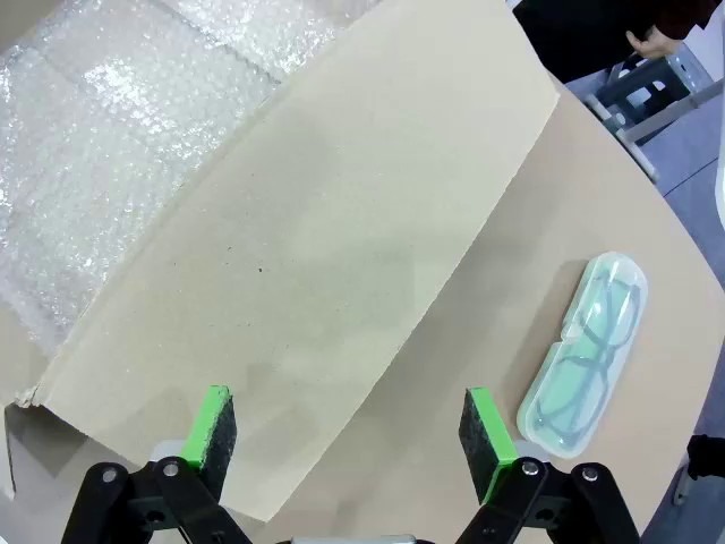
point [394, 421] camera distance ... 0.24 m
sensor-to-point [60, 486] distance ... 0.19 m
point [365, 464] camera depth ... 0.23 m
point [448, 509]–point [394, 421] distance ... 0.07 m
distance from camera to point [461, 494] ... 0.23 m
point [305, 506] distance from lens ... 0.23 m
